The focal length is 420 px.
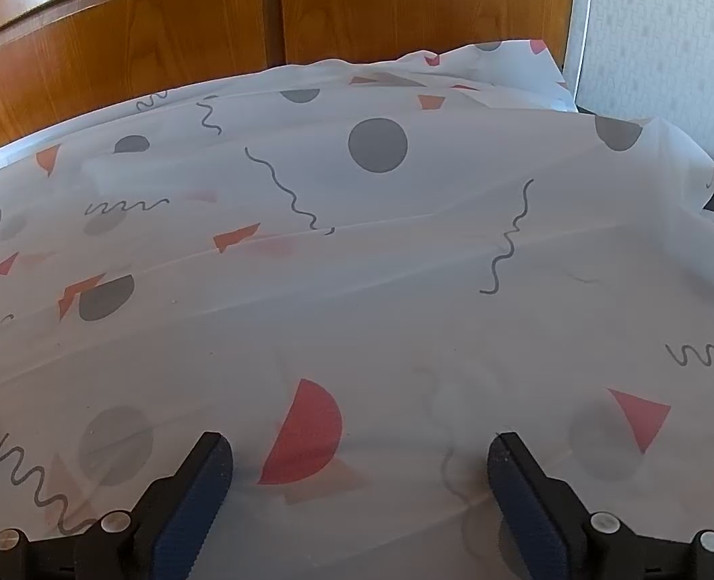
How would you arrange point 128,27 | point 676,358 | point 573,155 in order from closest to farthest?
point 676,358, point 573,155, point 128,27

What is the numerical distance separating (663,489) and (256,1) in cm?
47.1

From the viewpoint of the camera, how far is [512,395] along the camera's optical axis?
0.420ft

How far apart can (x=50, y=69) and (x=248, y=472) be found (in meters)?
0.443

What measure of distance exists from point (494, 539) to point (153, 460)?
10.4cm

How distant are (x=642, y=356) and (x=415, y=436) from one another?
103mm

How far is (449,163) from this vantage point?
206 mm

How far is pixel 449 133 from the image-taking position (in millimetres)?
202

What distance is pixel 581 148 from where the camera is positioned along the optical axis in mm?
190

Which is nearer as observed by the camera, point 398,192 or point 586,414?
point 586,414

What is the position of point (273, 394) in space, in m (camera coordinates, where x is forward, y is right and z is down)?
(0.131, -0.028, 0.034)

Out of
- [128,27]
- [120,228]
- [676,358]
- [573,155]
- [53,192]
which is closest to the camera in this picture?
[676,358]

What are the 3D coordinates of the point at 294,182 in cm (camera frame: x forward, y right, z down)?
(22.4, -3.4, -6.0)

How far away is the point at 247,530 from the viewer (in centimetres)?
9.5

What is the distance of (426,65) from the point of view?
366mm

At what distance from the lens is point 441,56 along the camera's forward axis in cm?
35.9

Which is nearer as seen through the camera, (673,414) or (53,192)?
(673,414)

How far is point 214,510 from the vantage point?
0.090 meters

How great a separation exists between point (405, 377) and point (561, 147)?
5.99 inches

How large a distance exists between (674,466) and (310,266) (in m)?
0.165

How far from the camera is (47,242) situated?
210 millimetres

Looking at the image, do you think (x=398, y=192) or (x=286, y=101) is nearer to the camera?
(x=398, y=192)

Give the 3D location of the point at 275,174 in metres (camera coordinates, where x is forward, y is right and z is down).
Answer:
(0.224, -0.045, -0.065)
